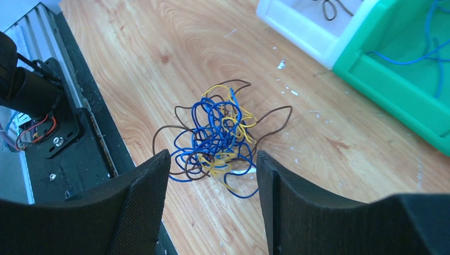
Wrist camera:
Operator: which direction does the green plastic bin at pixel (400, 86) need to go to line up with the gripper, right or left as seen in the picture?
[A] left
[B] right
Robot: A
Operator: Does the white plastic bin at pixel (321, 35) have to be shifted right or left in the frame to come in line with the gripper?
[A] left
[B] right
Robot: A
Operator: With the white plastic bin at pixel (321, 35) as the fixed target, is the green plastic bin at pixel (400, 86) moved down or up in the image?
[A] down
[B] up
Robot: B
